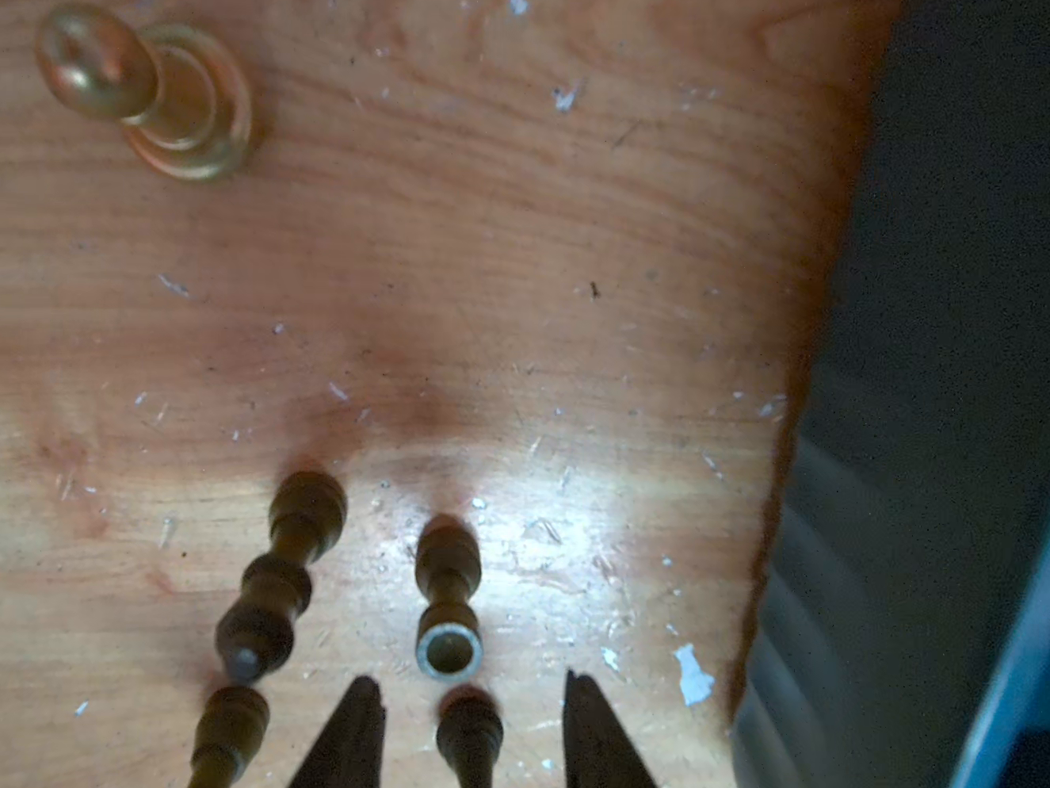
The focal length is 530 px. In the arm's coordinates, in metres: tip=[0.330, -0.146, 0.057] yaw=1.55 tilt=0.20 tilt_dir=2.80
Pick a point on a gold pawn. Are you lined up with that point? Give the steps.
Gold pawn: at (148, 93)
Going straight down, the gripper lands at: (459, 654)
Gap right in the image: about -0.044 m
Gap up in the image: about 0.093 m
Image right, in the arm's axes = (cos(yaw), sin(yaw)) = (cos(1.55), sin(1.55)) = (0.021, 1.000)
Image up, in the arm's axes = (-sin(yaw), cos(yaw)) = (-1.000, 0.021)
Move = gap right * image right + gap up * image up = -0.044 * (0.021, 1.000) + 0.093 * (-1.000, 0.021) = (-0.094, -0.042) m
Target = tip + move = (0.330, -0.146) + (-0.094, -0.042) = (0.236, -0.188) m
Distance to move = sqrt((-0.094)^2 + (-0.042)^2) = 0.103 m
Lined up (within 0.02 m)? 0.103 >= 0.02, so no
